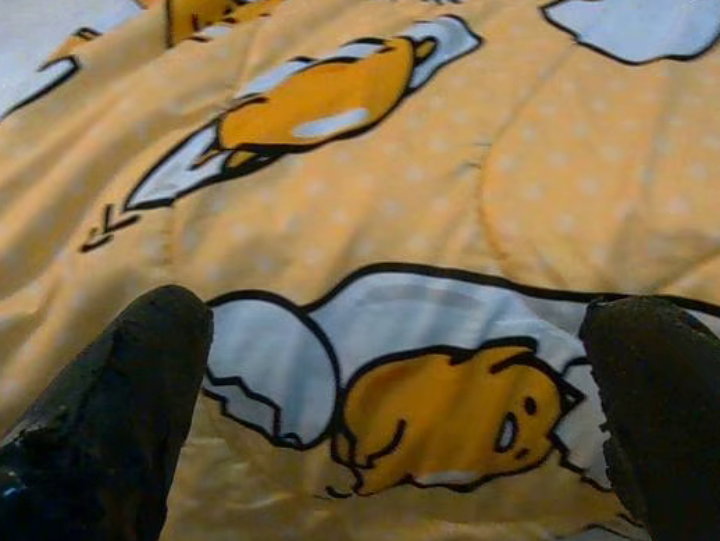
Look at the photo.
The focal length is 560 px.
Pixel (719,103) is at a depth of 331 mm.
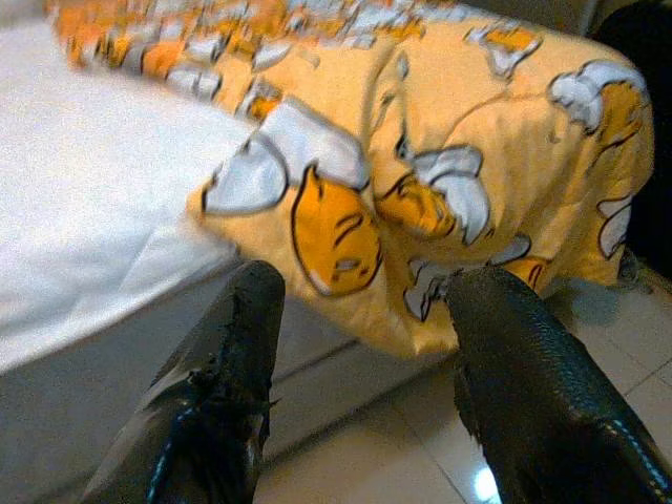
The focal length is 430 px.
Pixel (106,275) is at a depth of 453 mm.
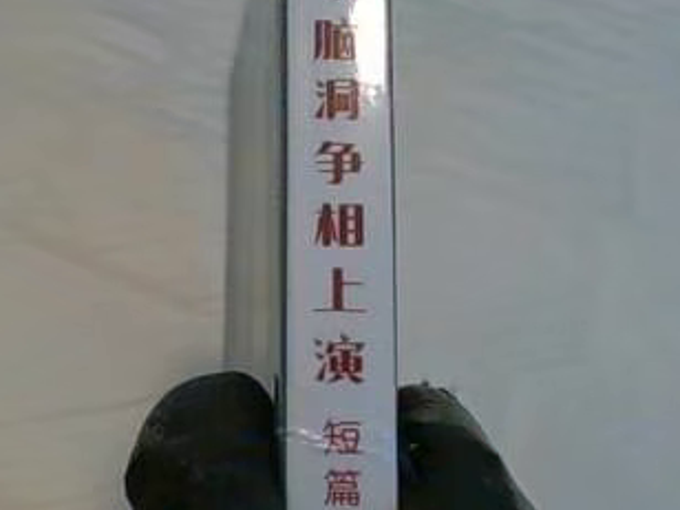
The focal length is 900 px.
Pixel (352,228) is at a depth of 81 mm.
